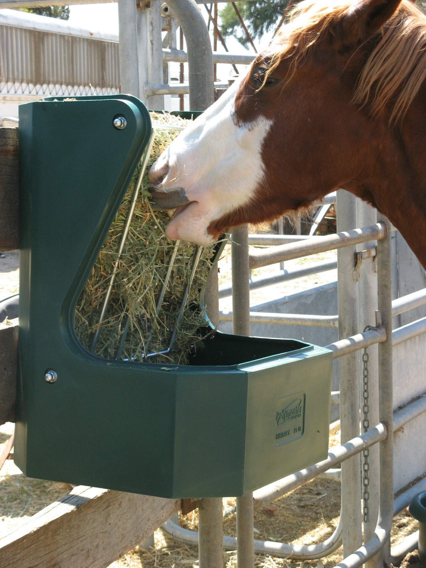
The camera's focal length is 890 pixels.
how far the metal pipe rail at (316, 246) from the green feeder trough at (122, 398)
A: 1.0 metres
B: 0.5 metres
A
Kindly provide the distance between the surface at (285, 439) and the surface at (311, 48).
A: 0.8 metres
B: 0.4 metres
A
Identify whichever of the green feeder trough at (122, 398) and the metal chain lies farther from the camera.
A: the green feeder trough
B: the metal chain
B
